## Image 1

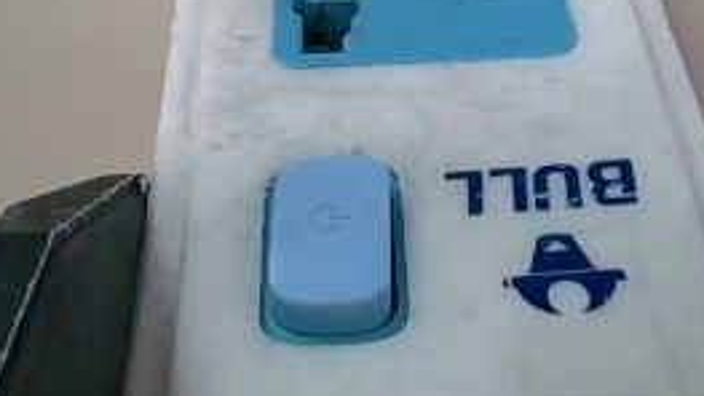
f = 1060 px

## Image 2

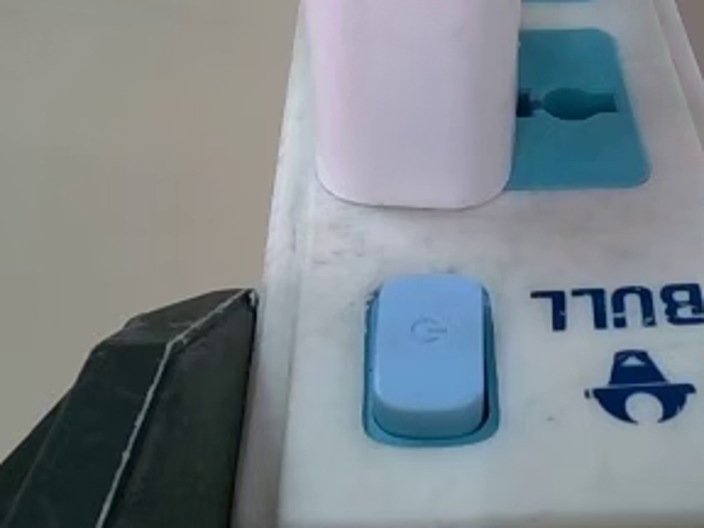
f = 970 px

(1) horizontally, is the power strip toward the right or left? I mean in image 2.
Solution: right
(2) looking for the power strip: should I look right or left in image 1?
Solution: right
